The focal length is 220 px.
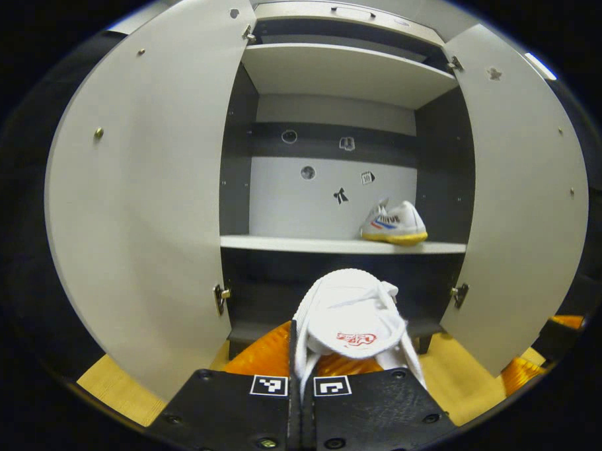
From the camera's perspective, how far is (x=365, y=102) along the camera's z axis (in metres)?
0.487

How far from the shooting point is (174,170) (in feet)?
0.602

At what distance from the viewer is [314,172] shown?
0.550 meters

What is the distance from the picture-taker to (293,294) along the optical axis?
19.10 inches

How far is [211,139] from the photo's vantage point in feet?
0.829

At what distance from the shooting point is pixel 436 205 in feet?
1.435

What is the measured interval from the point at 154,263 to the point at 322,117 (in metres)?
0.553

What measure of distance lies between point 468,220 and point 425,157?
26.1cm

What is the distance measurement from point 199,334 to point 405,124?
0.723 metres

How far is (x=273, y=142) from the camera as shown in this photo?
53.4cm

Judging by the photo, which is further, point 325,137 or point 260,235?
point 260,235

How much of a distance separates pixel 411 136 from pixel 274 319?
2.123ft

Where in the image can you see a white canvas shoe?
(350, 321)

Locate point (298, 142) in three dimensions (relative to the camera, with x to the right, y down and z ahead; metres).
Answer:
(-0.009, -0.256, 0.532)

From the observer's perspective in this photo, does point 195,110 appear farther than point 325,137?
No

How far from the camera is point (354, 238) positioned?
587 mm

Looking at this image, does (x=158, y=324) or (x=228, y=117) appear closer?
(x=158, y=324)

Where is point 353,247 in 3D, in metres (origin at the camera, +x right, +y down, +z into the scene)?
(0.077, 0.037, 0.298)
